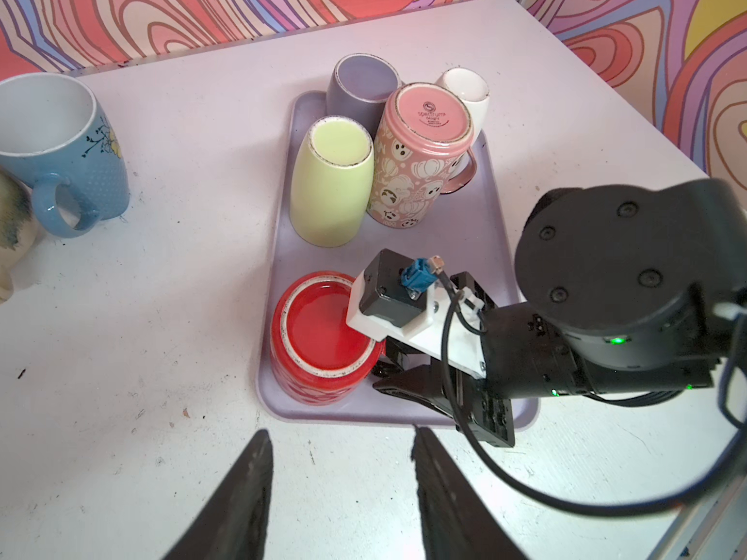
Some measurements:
- Counting the pink patterned mug at (423, 140) and the blue floral mug at (38, 122), how many lie further left in the image than the blue floral mug at (38, 122): none or one?
- none
- For someone opposite the camera, to bring the blue floral mug at (38, 122) closer to the pale green mug at (332, 173), should I say move it to your left or right?
- left
